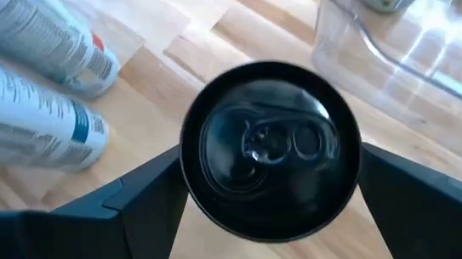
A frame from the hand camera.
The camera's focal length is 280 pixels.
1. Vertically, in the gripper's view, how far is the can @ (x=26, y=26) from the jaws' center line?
0.043 meters up.
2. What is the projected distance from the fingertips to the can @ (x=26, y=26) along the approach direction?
Roughly 0.075 meters.
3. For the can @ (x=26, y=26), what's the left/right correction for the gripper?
0.146 meters left.
